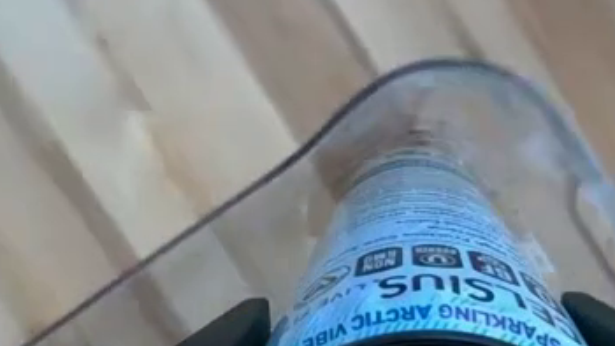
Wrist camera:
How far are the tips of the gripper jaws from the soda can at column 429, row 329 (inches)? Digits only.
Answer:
1.6
